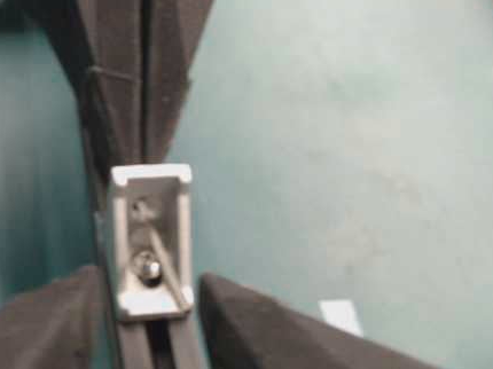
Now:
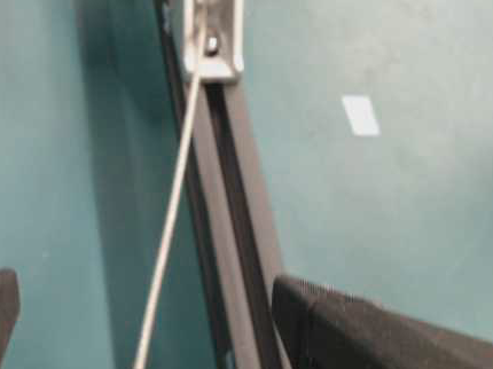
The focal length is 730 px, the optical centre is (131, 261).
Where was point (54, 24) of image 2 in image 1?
out of view
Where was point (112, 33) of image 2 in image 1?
[44, 235]
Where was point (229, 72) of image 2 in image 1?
[175, 306]
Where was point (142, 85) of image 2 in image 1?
hidden
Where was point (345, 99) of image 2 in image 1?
[323, 304]
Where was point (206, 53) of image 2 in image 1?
[146, 282]
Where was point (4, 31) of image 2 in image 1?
out of view
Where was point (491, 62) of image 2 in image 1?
[490, 248]
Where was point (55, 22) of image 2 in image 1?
out of view
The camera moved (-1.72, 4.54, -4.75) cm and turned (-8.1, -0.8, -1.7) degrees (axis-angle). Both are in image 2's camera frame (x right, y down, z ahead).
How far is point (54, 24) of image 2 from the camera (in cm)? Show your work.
Match in image 1: out of view, so can't triangulate
Estimated depth: about 28.3 cm
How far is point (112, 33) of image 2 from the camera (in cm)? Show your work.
Match in image 1: (44, 235)
Lens distortion: small
Corrected for the turn = (44, 235) rotated by (8.1, 0.8, 1.7) degrees = (55, 128)
Shift in y = 128 - 33 = 95 px
Pixels from centre = 128 - 261 = -133 px
Depth = (focal length * move down - pixels from centre * move ahead) / shift = (730 * 4.54 - (-133) * (-4.75)) / 95 = (3314.2 - 631.75) / 95 = 2682.45 / 95 = 28.2 cm
